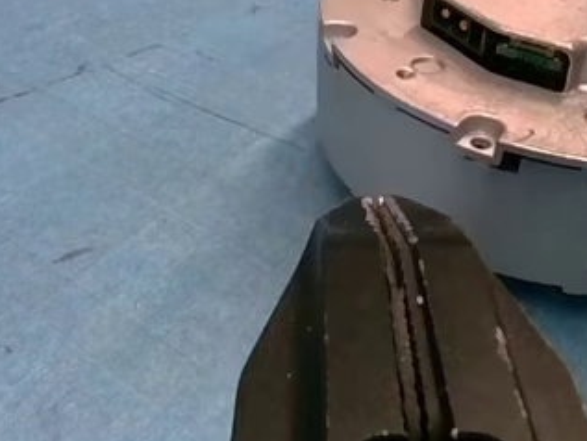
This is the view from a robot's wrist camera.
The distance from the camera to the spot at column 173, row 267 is 13.0 cm.
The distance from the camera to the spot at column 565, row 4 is 12.0 cm.
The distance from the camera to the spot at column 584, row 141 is 10.6 cm.
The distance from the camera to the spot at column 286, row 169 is 15.2 cm.
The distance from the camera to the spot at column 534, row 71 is 11.6 cm.
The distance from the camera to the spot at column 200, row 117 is 16.5 cm.
